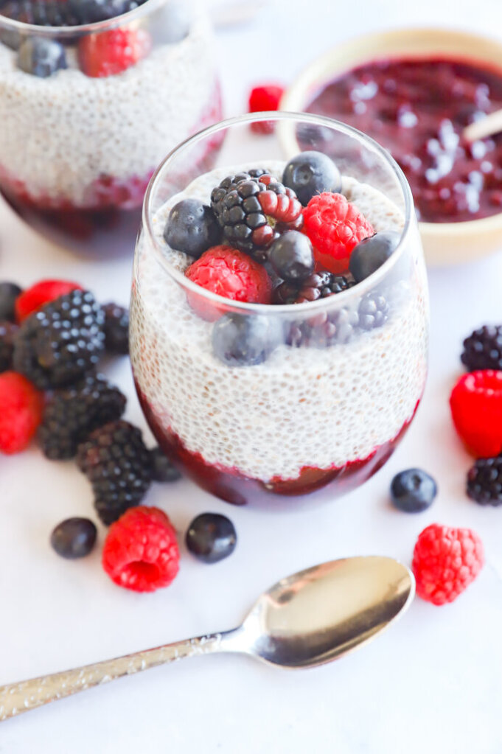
Can you estimate how wide the raspberry at x=141, y=550 actually is? Tell me briefly.
=> Close to 2.1 centimeters.
The glass rim at x=278, y=306 or the blackberry at x=115, y=468: which one is nearer the camera? Tell me briefly.
=> The glass rim is the nearer one.
Tell me the distance between the camera and the raspberry at x=141, y=550. Tell me briefly.
=> Somewhere near 33.7 centimeters.
